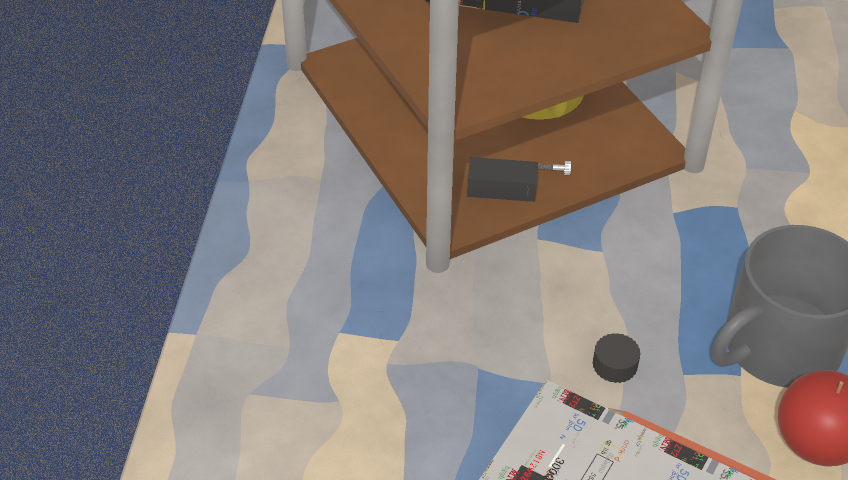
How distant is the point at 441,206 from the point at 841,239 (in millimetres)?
298

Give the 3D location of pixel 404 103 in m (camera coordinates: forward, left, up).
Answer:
(1.180, 0.018, 0.123)

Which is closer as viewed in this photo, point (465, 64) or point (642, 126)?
point (465, 64)

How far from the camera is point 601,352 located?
980 mm

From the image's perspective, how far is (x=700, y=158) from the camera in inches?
44.21

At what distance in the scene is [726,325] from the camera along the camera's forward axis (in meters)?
0.936

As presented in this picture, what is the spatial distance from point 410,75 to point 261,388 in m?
0.263

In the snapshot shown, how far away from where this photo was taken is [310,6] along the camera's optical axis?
4.232 feet

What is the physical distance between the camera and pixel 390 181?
1.112 metres

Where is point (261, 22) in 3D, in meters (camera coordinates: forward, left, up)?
(2.394, 0.297, 0.397)

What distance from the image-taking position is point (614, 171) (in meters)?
1.123

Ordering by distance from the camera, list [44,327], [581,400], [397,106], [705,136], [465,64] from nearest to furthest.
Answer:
[581,400] → [465,64] → [705,136] → [397,106] → [44,327]

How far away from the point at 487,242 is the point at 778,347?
0.251 meters

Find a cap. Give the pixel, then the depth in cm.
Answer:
[616, 358], 97.7 cm

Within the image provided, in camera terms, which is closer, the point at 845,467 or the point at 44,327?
the point at 845,467

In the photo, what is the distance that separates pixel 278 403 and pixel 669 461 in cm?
28.6

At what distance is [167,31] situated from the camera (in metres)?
2.374

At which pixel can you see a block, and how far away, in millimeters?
(502, 179), 1085 millimeters

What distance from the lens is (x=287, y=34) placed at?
1194 millimetres
